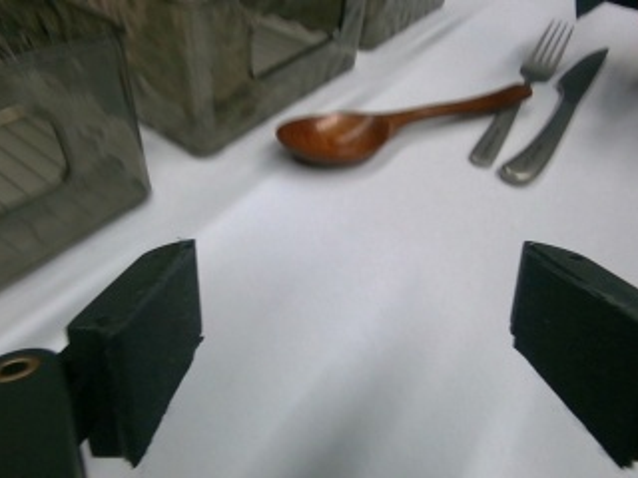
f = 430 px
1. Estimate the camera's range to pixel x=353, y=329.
Approximately 16.9 cm
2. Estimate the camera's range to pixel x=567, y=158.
Approximately 26.0 cm
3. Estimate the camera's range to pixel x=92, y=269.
Approximately 17.5 cm
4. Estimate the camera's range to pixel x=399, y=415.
Approximately 14.8 cm
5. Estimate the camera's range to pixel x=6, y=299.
Approximately 16.2 cm
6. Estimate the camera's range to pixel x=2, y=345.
Approximately 15.1 cm
